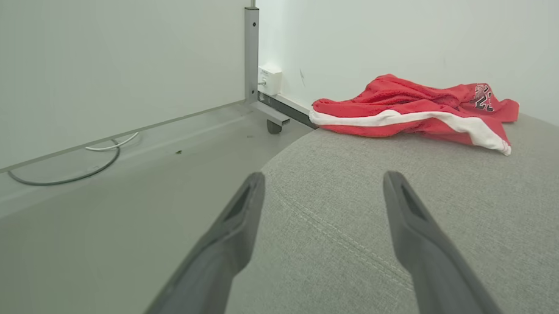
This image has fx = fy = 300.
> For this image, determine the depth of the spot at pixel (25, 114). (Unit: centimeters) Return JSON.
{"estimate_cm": 66.5}
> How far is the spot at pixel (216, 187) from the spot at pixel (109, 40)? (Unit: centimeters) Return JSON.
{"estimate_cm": 40.9}
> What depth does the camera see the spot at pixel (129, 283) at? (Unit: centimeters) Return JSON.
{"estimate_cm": 53.1}
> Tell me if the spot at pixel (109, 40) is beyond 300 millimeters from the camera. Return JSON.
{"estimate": true}
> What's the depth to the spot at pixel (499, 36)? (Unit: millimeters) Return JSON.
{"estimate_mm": 603}
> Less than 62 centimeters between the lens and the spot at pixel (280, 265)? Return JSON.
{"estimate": true}
